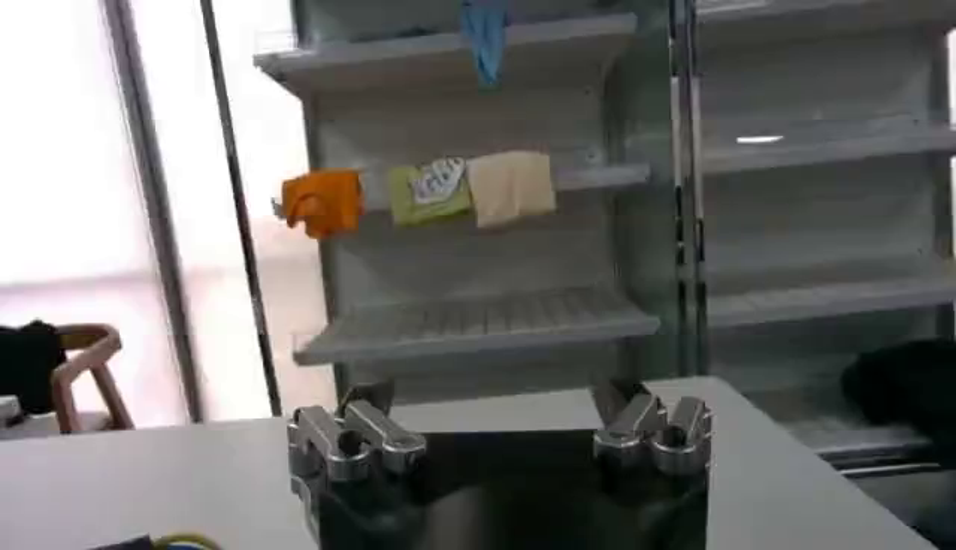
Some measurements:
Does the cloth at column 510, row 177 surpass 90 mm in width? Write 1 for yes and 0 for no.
1

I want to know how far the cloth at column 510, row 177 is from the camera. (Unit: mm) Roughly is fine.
1157

